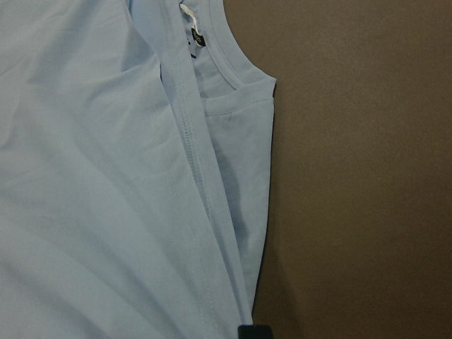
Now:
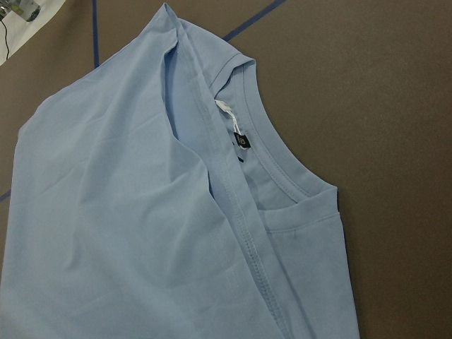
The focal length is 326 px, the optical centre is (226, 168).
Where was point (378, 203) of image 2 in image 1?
[308, 92]
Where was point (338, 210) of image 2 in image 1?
[273, 96]
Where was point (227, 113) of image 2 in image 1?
[189, 16]
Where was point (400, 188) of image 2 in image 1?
[329, 81]
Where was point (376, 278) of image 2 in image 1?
[293, 150]
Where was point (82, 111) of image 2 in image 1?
[43, 11]
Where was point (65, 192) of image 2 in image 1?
[11, 81]
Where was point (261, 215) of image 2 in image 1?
[203, 101]
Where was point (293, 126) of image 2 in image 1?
[247, 29]
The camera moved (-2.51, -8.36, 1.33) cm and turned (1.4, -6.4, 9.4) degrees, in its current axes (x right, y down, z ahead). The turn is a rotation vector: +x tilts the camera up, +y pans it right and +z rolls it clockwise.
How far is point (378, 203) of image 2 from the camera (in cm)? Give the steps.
Same point in image 1: (308, 92)
Lens distortion: small
With the camera's turn undone = (308, 92) rotated by (-1.4, 6.4, -9.4) degrees = (334, 82)
Disparity in y = 82 - 203 = -121 px
Pixels from centre = 82 - 168 = -86 px
Depth = (focal length * move down - pixels from centre * move ahead) / disparity = (326 * (-8.36) - (-86) * 1.33) / (-121) = (-2725.36 - (-114.38)) / (-121) = -2610.98 / (-121) = 21.6 cm
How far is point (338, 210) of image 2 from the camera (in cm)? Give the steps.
Same point in image 1: (273, 96)
Lens distortion: small
With the camera's turn undone = (273, 96) rotated by (-1.4, 6.4, -9.4) degrees = (298, 93)
Disparity in y = 93 - 210 = -117 px
Pixels from centre = 93 - 168 = -75 px
Depth = (focal length * move down - pixels from centre * move ahead) / disparity = (326 * (-8.36) - (-75) * 1.33) / (-117) = (-2725.36 - (-99.75)) / (-117) = -2625.61 / (-117) = 22.4 cm
